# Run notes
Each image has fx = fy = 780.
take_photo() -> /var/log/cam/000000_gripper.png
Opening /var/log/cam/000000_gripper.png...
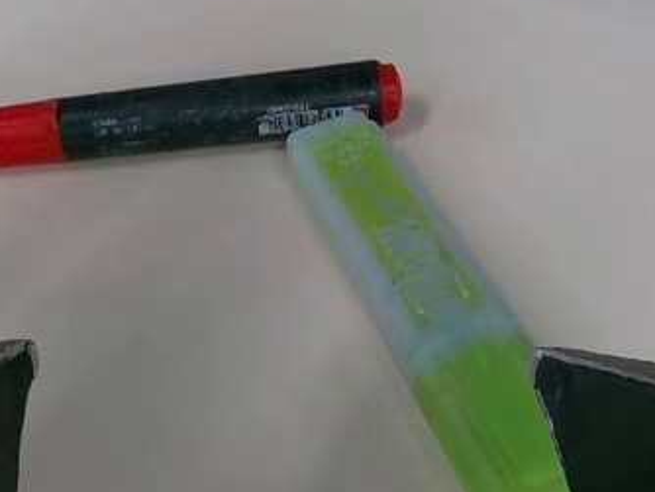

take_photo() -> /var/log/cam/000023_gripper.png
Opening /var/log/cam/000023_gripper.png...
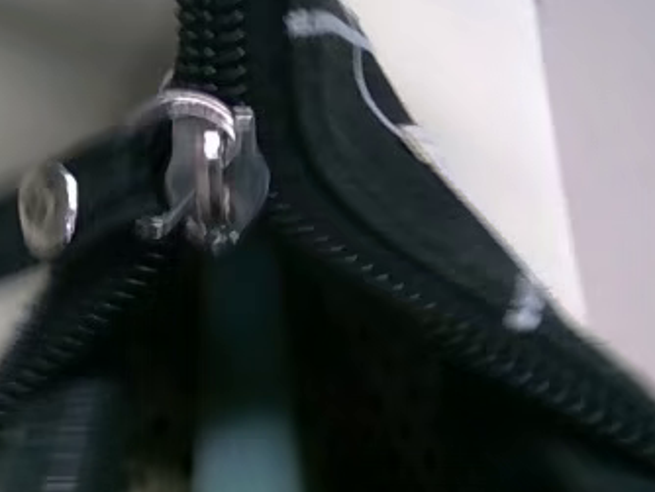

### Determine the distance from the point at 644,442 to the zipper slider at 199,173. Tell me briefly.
Close to 4.4 centimetres.

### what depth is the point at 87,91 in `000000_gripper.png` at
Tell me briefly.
Close to 24.1 centimetres.

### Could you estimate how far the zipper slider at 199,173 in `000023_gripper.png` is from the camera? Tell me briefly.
Depth: 7.0 centimetres.

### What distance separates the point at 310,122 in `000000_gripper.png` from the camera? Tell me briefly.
About 21.8 centimetres from the camera.

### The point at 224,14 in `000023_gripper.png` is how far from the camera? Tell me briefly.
The depth is 7.8 centimetres.

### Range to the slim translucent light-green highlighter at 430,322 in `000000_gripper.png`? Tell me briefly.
Depth: 17.0 centimetres.

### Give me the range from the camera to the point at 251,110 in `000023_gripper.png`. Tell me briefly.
7.4 centimetres from the camera.

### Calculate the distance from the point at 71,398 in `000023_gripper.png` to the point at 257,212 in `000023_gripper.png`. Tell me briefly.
About 2.4 centimetres apart.

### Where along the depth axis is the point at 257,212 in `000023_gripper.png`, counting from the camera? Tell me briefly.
Looks like 7.2 centimetres.

